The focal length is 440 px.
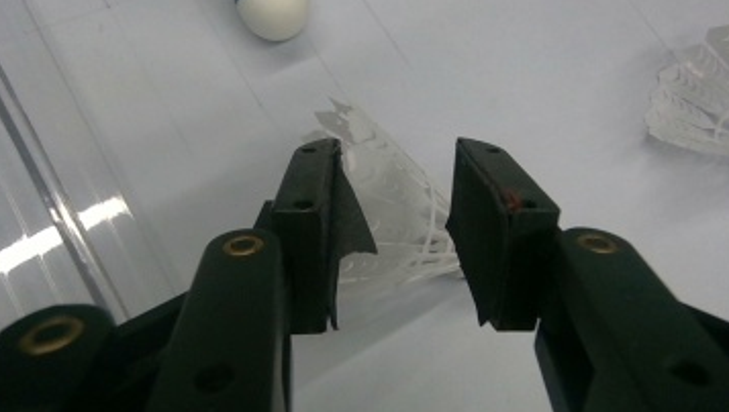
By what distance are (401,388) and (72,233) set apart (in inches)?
4.72

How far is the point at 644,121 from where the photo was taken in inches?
7.66

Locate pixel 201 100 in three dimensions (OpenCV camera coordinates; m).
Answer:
(-0.060, -0.039, 0.165)

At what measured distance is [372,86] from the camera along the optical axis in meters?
0.177

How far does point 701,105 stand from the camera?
0.198 m

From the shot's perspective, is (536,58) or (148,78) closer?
(148,78)

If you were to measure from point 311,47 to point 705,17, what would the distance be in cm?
19.8

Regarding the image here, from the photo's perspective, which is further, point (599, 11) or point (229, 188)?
point (599, 11)

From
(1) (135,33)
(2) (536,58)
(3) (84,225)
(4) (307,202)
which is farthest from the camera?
(2) (536,58)

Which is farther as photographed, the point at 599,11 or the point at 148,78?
the point at 599,11

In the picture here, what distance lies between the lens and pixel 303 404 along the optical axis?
144 millimetres

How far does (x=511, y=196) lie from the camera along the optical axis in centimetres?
8.4

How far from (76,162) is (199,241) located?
4.9 cm

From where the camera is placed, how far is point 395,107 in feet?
0.579

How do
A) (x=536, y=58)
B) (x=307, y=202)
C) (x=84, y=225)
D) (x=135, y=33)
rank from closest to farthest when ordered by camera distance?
(x=307, y=202) → (x=84, y=225) → (x=135, y=33) → (x=536, y=58)

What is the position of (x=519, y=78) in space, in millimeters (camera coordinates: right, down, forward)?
(67, -55, 190)

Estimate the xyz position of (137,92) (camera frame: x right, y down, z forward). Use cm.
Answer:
(-8.2, -4.1, 16.1)

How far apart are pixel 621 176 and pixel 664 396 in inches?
6.31

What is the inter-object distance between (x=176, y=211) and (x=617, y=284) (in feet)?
0.443

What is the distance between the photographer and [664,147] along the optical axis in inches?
7.59

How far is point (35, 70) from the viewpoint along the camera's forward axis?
6.19 inches

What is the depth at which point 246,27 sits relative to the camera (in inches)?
6.88

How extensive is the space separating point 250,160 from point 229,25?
5.7cm
